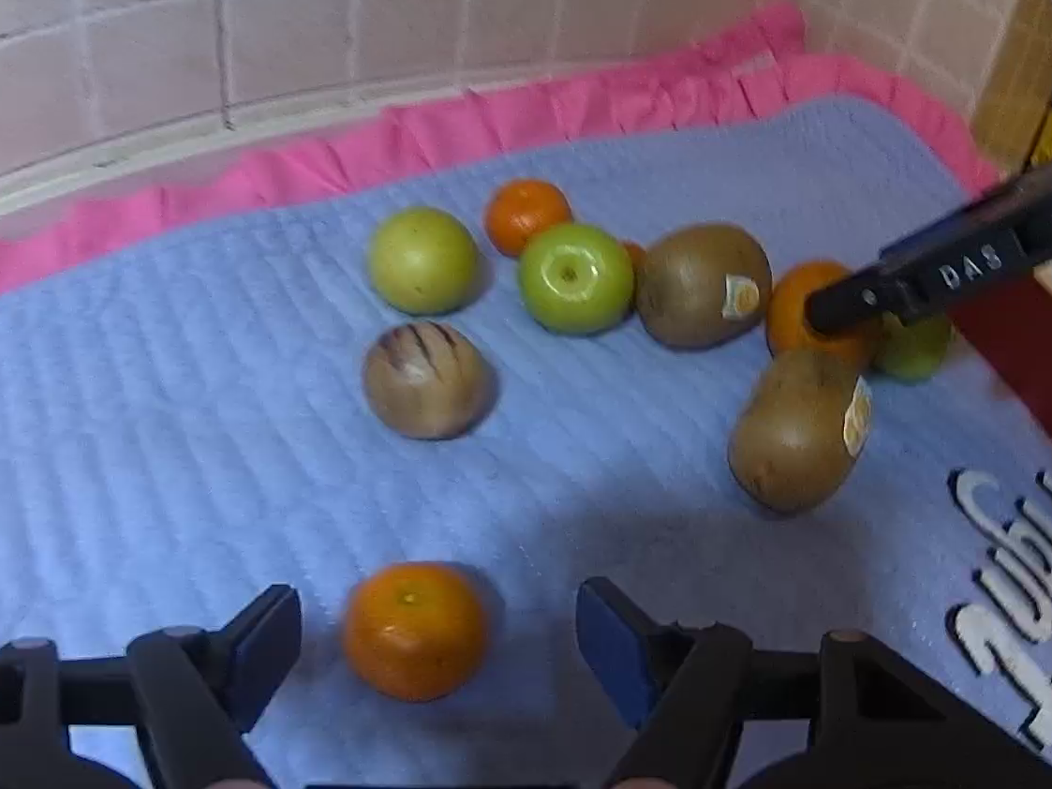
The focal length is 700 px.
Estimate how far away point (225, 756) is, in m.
0.07
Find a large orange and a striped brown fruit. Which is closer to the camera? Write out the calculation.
Large orange: pixel (413, 623), depth ≈ 17.6 cm
Striped brown fruit: pixel (428, 382), depth ≈ 22.9 cm
Comparison: 17.6 < 22.9
Closer to the camera: large orange
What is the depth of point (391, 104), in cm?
39.3
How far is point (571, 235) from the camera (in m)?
0.28
